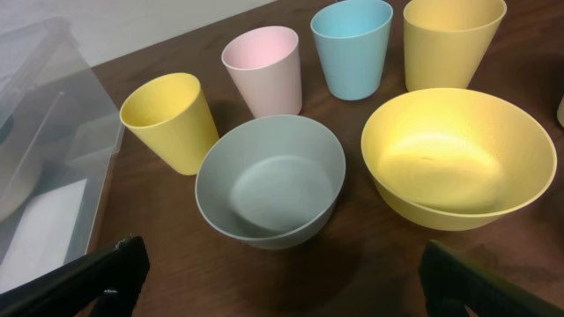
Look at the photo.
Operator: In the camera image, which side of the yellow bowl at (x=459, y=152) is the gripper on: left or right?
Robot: Left.
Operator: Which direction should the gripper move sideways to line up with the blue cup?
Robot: Right.
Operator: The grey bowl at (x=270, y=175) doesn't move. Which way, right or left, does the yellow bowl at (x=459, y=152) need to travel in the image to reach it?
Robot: Left.
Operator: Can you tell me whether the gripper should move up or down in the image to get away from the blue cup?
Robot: Down.
